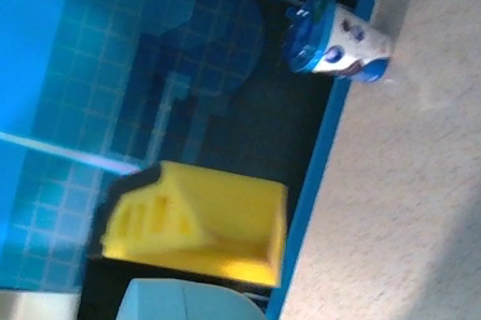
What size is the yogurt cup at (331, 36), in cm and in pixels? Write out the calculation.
Actual size ~ 12.7 cm
Opposite edges: (289, 31), (391, 45)
Apparent size = sqrt((391 - 289)**2 + (45 - 31)**2) = 103 px
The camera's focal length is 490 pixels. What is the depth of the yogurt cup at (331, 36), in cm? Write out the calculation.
Depth = focal length * actual size / apparent size = 490 * 12.7 / 103 = 60.4 cm
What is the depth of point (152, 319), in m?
0.075
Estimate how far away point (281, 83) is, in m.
0.738
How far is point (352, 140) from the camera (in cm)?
63.4
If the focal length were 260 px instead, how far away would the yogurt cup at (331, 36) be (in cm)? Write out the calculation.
Depth = focal length * actual size / apparent size = 260 * 12.7 / 103 = 32.1 cm
